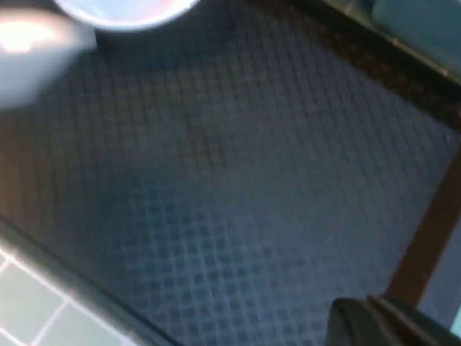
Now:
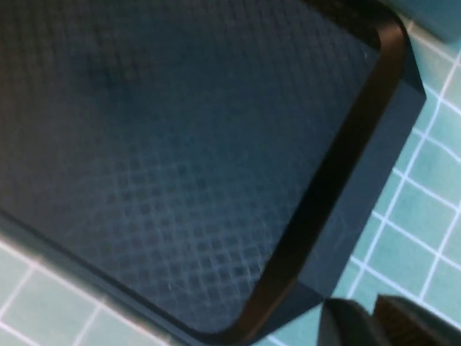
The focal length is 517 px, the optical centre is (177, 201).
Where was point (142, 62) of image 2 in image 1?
[228, 147]
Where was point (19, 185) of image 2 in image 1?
[114, 263]
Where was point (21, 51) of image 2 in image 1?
[119, 139]
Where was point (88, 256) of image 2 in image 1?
[177, 334]
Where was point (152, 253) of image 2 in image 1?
[237, 332]
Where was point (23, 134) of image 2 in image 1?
[119, 215]
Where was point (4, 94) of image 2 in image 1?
[103, 178]
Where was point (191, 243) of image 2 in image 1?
[276, 324]
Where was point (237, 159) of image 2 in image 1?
[321, 241]
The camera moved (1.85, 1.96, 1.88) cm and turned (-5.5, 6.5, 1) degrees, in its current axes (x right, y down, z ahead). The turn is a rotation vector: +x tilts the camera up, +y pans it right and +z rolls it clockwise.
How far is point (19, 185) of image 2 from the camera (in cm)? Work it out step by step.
Same point in image 1: (114, 263)
Lens distortion: small
Without the rotation = (114, 263) rotated by (5.5, -6.5, -1) degrees = (55, 215)
Parallax in x = 55 − 19 = 36 px
Pixels from centre = 55 − 177 = -122 px
Depth = (focal length × move right − pixels from centre × move ahead) ÷ parallax = (517 × 1.85 − (-122) × 1.88) ÷ 36 = (956.45 − (-229.36)) ÷ 36 = 1185.81 ÷ 36 = 32.9 cm
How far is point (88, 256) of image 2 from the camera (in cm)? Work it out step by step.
Same point in image 1: (177, 334)
Lens distortion: small
Without the rotation = (177, 334) rotated by (5.5, -6.5, -1) degrees = (121, 283)
Parallax in x = 121 − 88 = 33 px
Pixels from centre = 121 − 177 = -56 px
Depth = (focal length × move right − pixels from centre × move ahead) ÷ parallax = (517 × 1.85 − (-56) × 1.88) ÷ 33 = (956.45 − (-105.28)) ÷ 33 = 1061.73 ÷ 33 = 32.2 cm
